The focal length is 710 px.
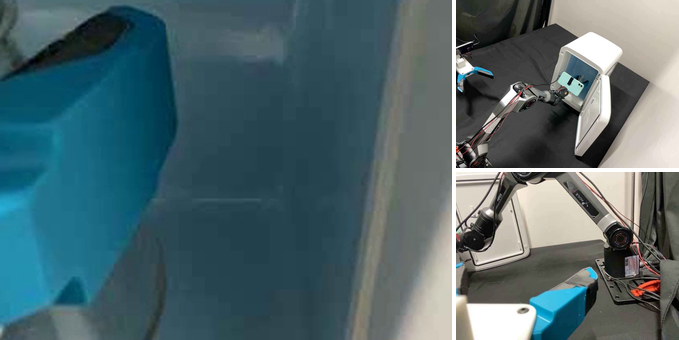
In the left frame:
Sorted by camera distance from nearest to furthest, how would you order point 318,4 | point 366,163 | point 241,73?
point 366,163 < point 318,4 < point 241,73

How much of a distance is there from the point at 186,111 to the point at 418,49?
168 millimetres

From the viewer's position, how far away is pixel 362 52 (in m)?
0.165

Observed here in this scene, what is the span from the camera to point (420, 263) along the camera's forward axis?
0.123 metres

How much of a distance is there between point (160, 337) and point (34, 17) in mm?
120

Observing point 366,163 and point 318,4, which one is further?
point 318,4

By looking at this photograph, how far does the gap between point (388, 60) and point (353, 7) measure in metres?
0.037

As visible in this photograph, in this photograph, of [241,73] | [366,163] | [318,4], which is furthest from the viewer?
[241,73]

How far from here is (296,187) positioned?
0.897 feet

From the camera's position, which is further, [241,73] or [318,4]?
[241,73]

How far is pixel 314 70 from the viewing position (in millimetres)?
230

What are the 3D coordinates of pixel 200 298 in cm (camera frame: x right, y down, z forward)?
(-0.9, 4.6, 25.7)

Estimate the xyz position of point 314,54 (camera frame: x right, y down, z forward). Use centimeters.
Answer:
(2.9, -3.8, 23.0)

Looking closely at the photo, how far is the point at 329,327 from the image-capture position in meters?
0.205

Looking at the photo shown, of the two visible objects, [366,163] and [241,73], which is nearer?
[366,163]

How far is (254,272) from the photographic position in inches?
10.48

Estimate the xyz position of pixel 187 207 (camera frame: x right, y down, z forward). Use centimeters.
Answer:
(-1.6, 1.6, 29.8)

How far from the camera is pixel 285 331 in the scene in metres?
0.243

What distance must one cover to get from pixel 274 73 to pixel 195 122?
0.038m

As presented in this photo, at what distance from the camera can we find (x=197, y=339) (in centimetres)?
24.1

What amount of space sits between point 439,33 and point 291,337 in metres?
0.152

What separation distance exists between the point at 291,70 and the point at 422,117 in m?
0.147

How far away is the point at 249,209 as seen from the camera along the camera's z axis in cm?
29.5
